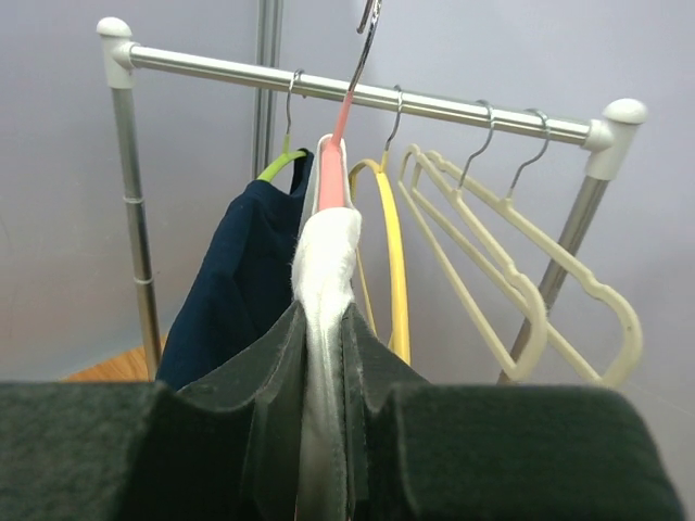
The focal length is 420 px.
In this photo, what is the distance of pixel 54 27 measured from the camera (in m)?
0.551

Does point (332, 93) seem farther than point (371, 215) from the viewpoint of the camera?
No

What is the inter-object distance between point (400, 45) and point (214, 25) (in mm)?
320

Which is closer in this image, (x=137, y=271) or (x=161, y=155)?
(x=137, y=271)

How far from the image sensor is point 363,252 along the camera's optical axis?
31.90 inches

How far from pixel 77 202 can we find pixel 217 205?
0.868 feet

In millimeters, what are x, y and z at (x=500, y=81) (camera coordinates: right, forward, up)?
(209, 563, 236)

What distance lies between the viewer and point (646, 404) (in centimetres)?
54.7

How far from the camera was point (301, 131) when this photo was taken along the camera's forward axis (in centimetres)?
81.2

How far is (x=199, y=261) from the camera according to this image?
0.899 m

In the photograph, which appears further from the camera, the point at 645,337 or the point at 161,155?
the point at 161,155

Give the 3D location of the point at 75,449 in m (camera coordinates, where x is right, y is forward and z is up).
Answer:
(-0.020, 0.031, -0.014)

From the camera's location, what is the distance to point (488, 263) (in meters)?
0.427

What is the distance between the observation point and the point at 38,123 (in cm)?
58.2

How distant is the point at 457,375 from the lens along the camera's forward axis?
73.4 centimetres

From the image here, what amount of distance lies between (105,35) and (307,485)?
46.1 centimetres

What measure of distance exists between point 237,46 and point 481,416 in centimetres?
84.9
